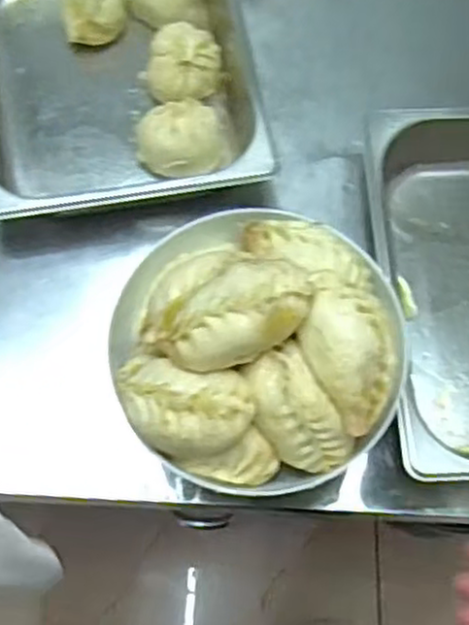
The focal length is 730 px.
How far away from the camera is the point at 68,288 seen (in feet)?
2.160

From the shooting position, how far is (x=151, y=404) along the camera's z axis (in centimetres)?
48.2

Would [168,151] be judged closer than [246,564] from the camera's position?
Yes

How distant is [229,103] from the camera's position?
2.326 feet

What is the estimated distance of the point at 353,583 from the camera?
4.248 ft

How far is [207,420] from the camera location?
1.555 feet

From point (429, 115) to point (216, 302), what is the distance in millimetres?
297

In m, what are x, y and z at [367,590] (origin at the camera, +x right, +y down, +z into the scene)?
(0.236, 0.493, 1.286)

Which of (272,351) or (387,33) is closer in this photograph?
(272,351)

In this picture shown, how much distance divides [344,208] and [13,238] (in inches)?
11.93

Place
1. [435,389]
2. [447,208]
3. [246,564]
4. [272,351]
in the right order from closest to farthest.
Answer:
1. [272,351]
2. [435,389]
3. [447,208]
4. [246,564]

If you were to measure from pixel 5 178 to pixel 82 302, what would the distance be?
0.135 meters

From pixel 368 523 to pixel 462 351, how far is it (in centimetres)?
76.9

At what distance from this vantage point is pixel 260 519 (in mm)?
1324

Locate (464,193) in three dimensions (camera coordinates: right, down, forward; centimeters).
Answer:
(21.5, -11.1, 68.8)

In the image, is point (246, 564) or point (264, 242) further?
point (246, 564)

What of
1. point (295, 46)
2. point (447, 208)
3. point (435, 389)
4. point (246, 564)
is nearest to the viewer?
point (435, 389)

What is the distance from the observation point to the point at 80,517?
1.339 m

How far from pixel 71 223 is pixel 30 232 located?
0.037 m

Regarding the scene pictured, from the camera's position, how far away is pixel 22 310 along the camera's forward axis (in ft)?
2.123

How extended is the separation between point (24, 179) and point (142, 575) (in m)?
0.900

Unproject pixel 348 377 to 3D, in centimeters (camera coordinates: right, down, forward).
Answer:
(7.4, 4.2, 47.6)

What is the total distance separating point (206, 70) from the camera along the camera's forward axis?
2.300 feet
